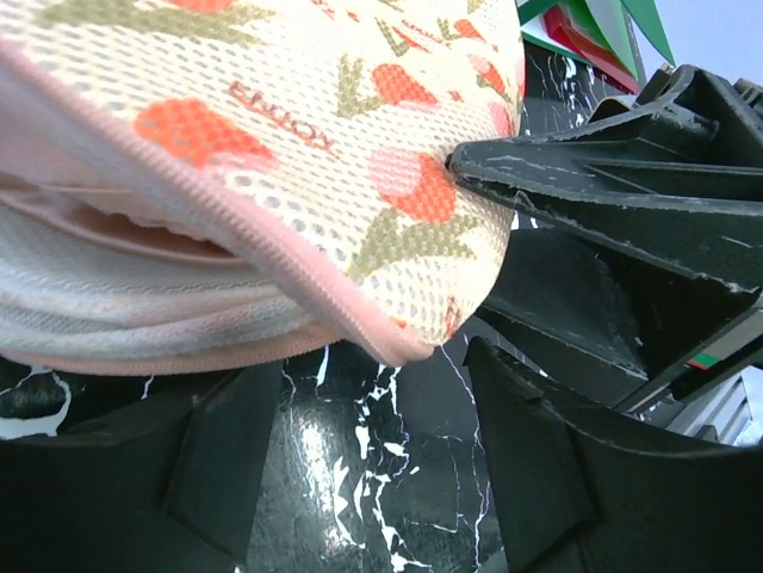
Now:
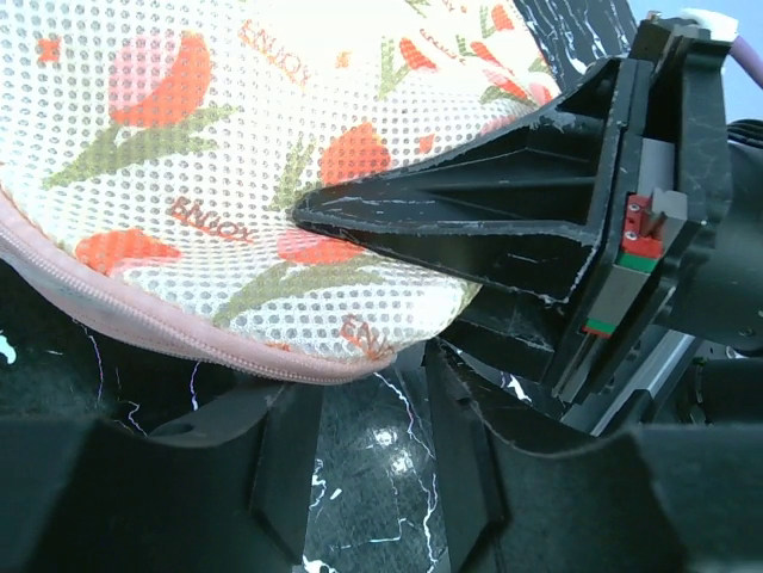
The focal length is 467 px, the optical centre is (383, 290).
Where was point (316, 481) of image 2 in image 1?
[402, 453]
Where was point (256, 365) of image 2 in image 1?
moved
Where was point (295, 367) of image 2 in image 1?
moved
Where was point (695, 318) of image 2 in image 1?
out of view
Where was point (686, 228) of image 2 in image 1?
out of view
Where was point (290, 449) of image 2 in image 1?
on the gripper
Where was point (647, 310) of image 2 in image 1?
moved
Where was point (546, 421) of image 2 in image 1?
on the gripper
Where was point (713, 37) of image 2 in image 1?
out of view
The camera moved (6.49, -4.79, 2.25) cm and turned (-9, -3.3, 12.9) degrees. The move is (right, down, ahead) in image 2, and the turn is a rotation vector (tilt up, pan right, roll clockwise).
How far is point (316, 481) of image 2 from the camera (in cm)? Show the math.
In image 1: (402, 453)
Lens distortion: small
Corrected for the turn = (402, 453) rotated by (9, 3.3, -12.9) degrees = (454, 365)
Disparity in x = 454 - 316 = 138 px
Pixels from centre = 454 - 383 = 71 px
Depth = (focal length × move right - pixels from centre × move ahead) / disparity = (467 × 6.49 - 71 × 2.25) / 138 = (3030.83 - 159.75) / 138 = 2871.08 / 138 = 20.8 cm
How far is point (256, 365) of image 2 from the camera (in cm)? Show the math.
In image 1: it moved, so can't triangulate
Estimated depth ≈ 10.4 cm
